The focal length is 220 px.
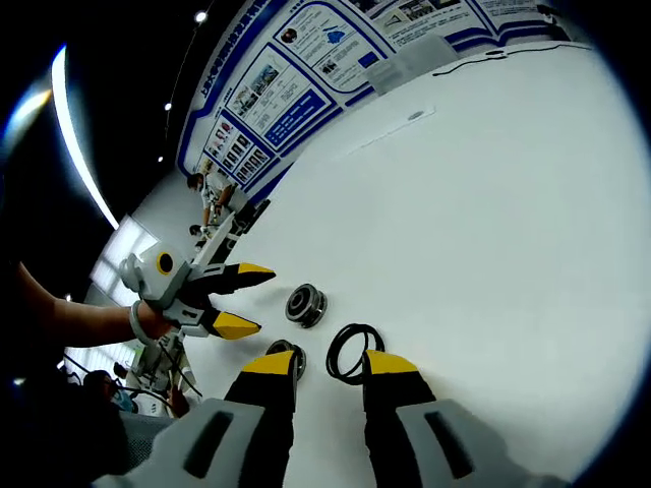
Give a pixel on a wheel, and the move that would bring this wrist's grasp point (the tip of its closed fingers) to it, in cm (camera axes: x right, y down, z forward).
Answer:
(306, 306), offset (-2.5, -1.2, 6.5)

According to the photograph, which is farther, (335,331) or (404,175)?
(404,175)

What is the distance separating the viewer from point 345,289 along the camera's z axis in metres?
0.198

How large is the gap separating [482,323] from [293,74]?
2471mm

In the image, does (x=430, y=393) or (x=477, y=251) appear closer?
(x=430, y=393)

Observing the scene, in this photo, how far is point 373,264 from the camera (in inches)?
7.57

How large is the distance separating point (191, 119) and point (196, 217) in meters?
2.020

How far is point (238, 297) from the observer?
0.388 m

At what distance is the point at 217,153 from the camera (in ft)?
9.635

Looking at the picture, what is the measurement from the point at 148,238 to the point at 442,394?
4.771m

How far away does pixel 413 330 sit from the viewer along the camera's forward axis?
12.6 cm

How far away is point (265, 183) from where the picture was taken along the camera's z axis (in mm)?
3259

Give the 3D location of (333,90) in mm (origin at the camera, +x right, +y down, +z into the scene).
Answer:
(35, -1626, 1740)

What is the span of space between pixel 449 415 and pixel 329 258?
0.211m

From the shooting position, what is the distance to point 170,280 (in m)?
0.202

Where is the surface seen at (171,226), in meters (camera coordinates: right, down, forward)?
(-3.169, -0.517, 3.465)

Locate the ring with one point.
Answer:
[353, 351]

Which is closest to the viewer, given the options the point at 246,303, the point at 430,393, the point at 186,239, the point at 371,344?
the point at 430,393

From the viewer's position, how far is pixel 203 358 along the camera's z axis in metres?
0.338
